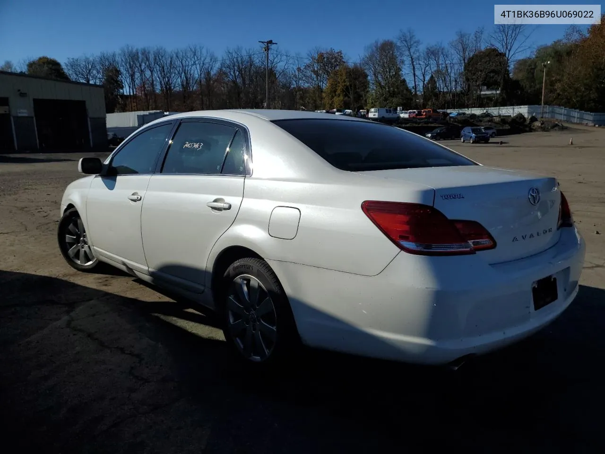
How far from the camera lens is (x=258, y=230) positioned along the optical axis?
109 inches

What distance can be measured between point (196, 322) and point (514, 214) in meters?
2.53

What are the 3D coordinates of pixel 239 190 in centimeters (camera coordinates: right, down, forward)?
(-40, -23, 298)

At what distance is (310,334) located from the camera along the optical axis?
8.45 ft

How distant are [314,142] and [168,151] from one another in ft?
4.64

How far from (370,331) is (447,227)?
2.07ft

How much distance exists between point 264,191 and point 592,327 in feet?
8.96

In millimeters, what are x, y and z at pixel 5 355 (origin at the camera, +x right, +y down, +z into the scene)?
(-2048, 886, 3277)

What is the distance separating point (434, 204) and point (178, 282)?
2055 mm

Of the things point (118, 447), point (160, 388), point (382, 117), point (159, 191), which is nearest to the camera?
point (118, 447)

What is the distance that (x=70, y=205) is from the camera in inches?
197

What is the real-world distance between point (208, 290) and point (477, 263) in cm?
179

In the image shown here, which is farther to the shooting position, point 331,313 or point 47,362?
point 47,362

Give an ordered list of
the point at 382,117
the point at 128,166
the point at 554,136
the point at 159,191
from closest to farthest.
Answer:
the point at 159,191 < the point at 128,166 < the point at 554,136 < the point at 382,117

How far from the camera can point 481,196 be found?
91.9 inches

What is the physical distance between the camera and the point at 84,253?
4988 millimetres

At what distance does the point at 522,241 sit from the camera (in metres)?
2.46

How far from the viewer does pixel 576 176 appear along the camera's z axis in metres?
14.5

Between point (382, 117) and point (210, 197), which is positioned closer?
point (210, 197)

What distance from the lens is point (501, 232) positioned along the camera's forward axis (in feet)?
7.72

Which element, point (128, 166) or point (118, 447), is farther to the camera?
point (128, 166)

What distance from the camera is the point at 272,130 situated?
3096mm

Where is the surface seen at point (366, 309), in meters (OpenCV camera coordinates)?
(0.31, 0.40, 2.32)
